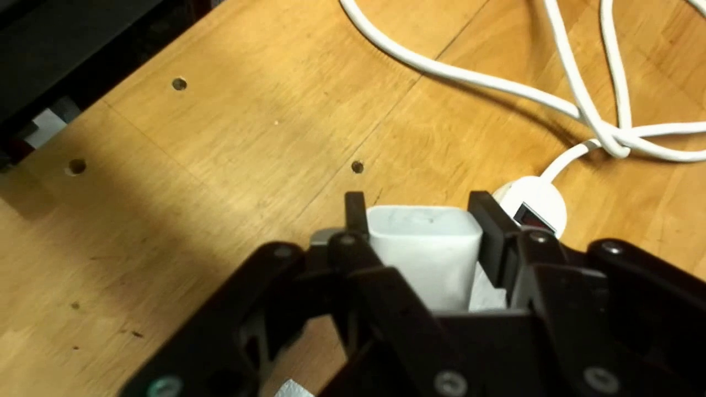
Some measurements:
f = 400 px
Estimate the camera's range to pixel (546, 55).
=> About 36.7 centimetres.
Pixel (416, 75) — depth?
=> About 32.8 centimetres.
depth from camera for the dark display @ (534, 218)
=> About 28.3 centimetres.
